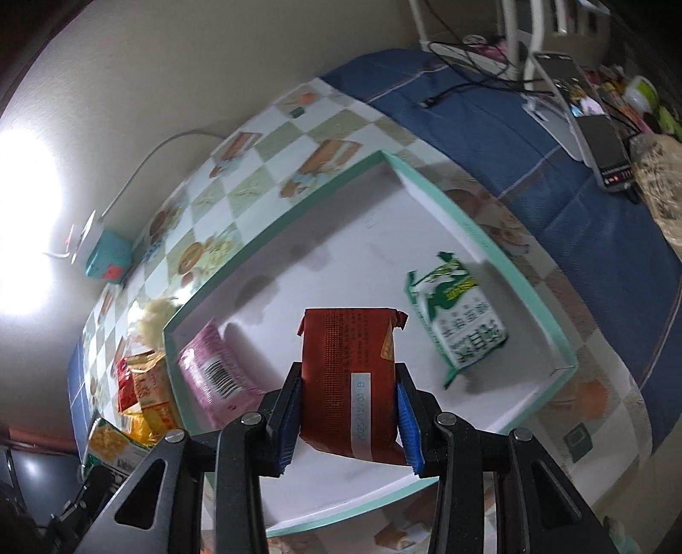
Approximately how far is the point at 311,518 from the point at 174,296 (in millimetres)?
298

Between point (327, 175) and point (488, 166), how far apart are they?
0.540 ft

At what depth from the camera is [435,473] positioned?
0.212 ft

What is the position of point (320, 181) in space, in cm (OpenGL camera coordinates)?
(-2.6, 12.5, -25.6)

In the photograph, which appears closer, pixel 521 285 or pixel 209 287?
pixel 521 285

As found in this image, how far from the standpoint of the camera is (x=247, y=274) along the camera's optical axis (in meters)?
0.244

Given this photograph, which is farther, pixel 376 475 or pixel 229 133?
pixel 229 133

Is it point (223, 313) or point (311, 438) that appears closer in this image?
point (311, 438)

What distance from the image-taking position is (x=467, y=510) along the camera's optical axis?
41 millimetres

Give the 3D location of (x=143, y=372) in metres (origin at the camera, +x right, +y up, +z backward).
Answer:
(-0.215, -0.076, -0.209)

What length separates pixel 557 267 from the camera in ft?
0.514

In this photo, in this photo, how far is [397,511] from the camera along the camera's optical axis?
146 mm

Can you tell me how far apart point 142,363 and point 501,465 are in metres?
0.324

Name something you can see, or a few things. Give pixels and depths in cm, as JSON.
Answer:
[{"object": "pink packet", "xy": [212, 375], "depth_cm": 18.7}, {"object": "red snack packet", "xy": [350, 375], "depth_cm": 10.7}]

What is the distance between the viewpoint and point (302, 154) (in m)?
0.278

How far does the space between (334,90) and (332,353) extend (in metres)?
0.391

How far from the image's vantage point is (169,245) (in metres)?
0.330

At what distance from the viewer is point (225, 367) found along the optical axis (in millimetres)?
194
